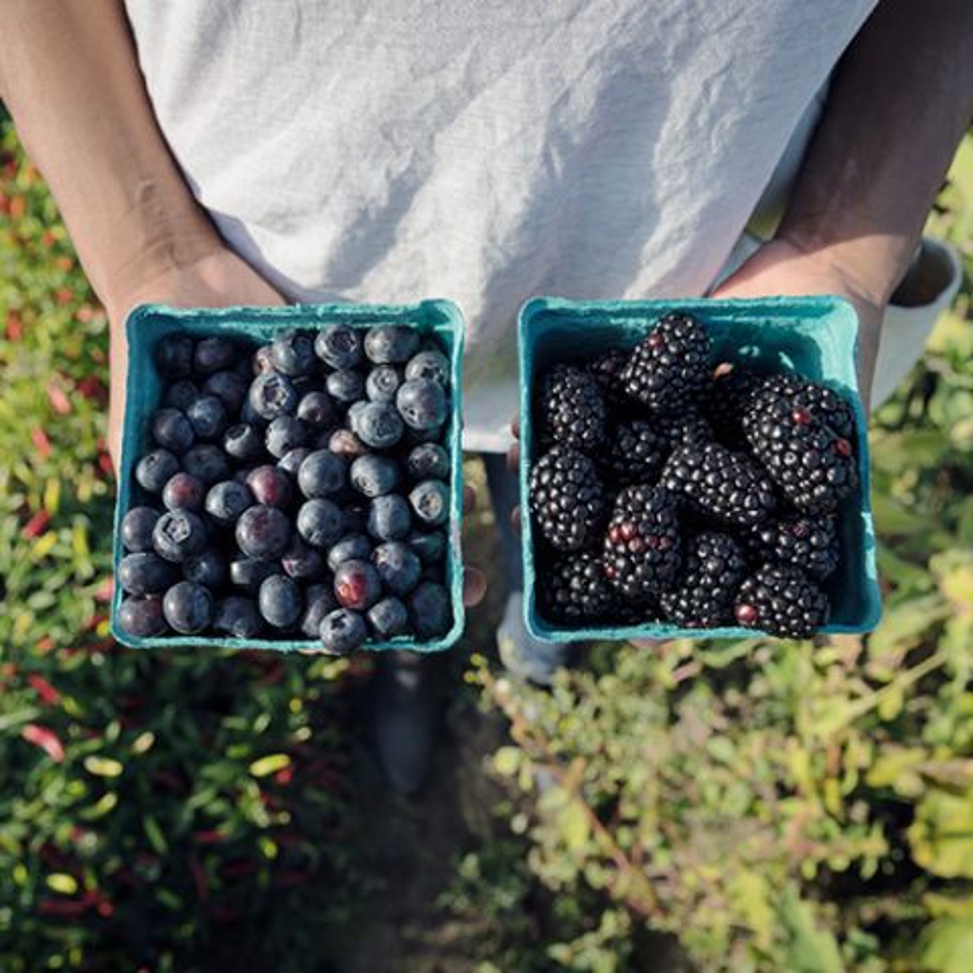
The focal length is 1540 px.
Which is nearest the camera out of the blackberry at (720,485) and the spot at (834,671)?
The blackberry at (720,485).
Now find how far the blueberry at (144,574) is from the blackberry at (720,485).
7.0 inches.
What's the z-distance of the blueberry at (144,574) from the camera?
18.6 inches.
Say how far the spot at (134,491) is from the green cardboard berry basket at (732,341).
7.9 inches.
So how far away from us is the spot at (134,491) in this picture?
19.3 inches.
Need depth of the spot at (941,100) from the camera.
20.6 inches.
